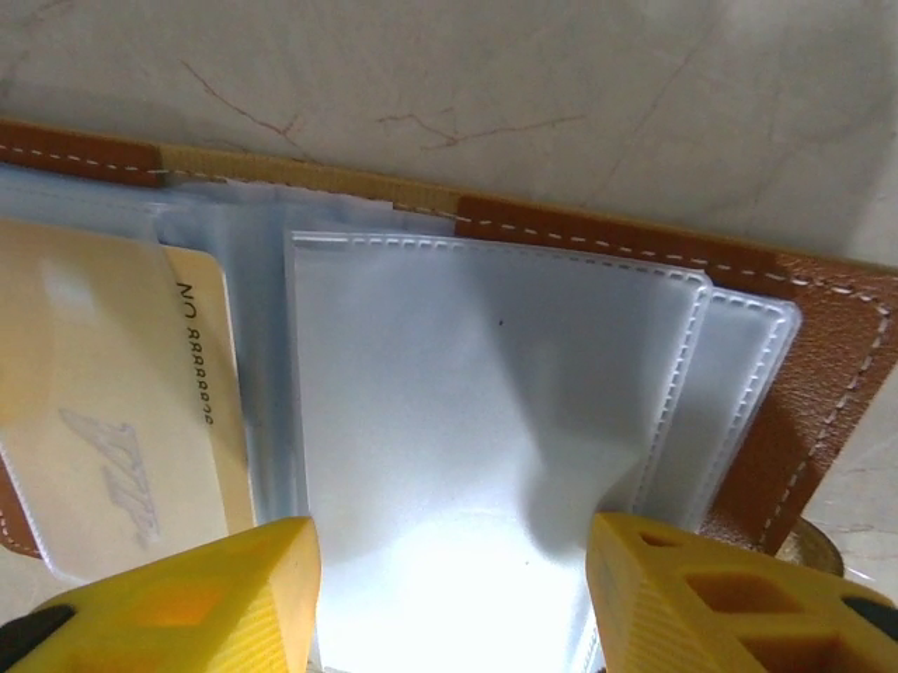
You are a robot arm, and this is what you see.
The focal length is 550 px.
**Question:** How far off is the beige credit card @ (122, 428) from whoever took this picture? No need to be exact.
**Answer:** The depth is 0.10 m.

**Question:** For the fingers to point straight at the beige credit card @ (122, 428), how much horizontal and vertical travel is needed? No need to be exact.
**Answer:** Needs 0.06 m to the left and 0.02 m up to point at the beige credit card @ (122, 428).

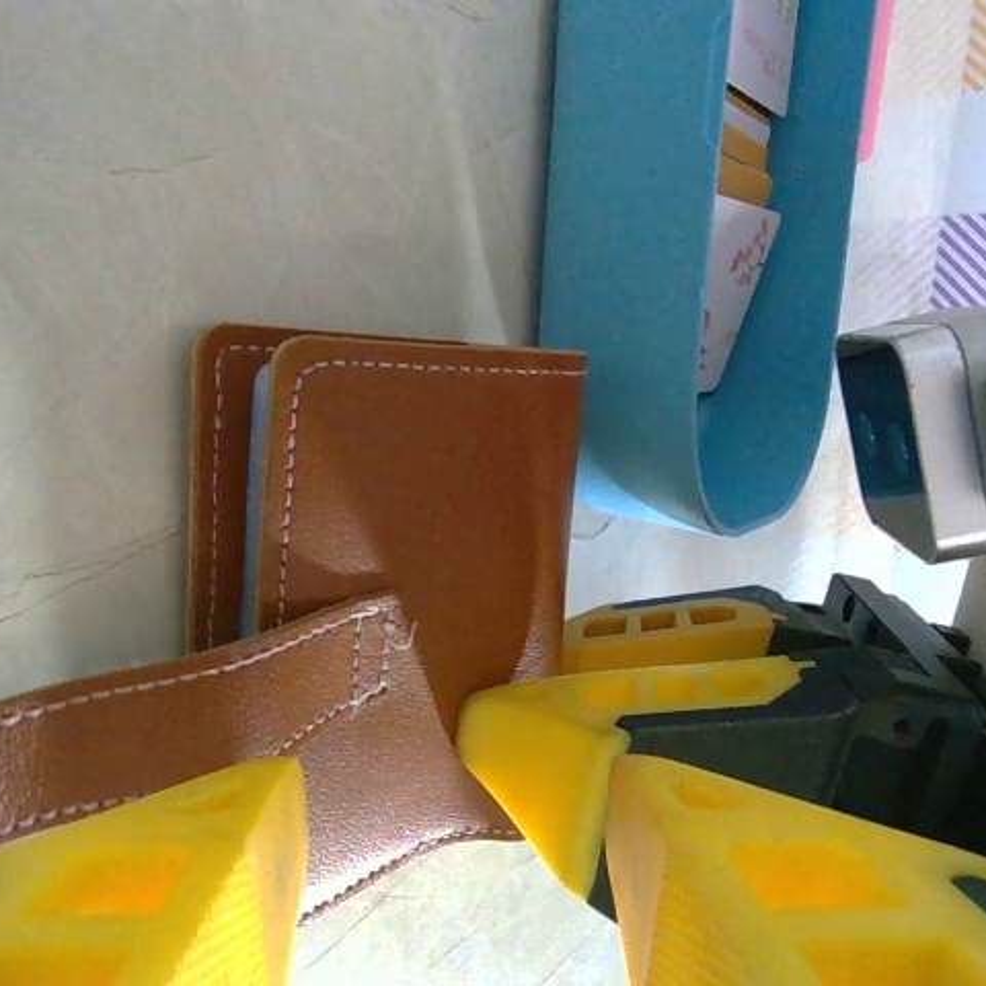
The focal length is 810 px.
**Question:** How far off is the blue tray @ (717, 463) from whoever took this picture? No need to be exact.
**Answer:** The depth is 0.24 m.

